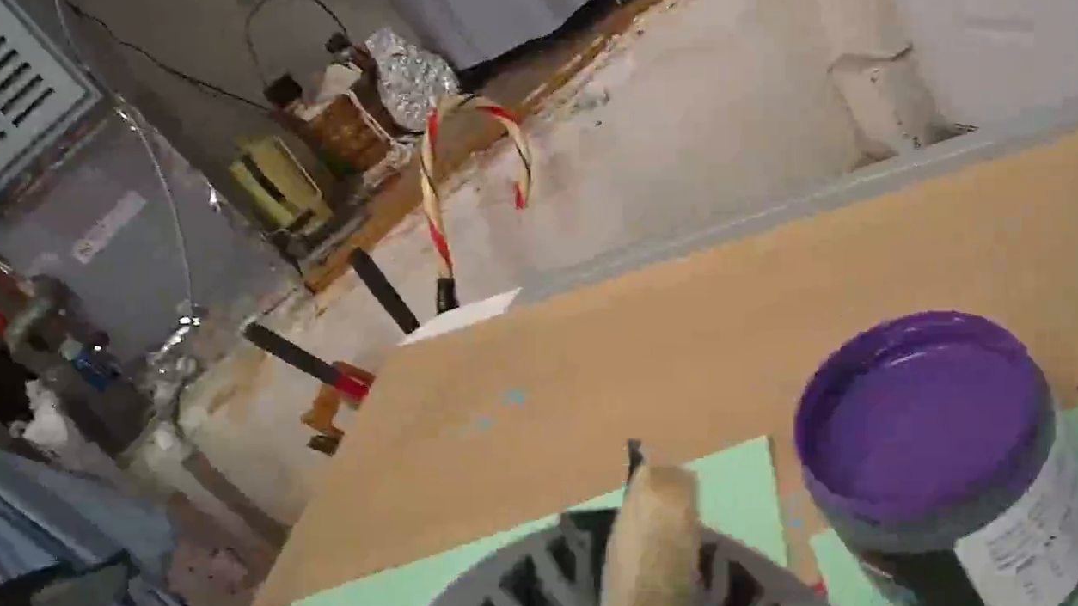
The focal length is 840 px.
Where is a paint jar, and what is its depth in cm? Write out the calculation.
Pixel: (937, 458)
Edges: (836, 530), (1064, 425)
Apparent size = √((1064 − 836)² + (530 − 425)²) = 251 px
True size ≈ 6.5 cm
Distance = focal length × true size / apparent size = 840 × 6.5 / 251 = 21.8 cm
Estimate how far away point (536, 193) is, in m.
1.530
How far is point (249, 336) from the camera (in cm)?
119.8
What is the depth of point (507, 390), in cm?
48.6
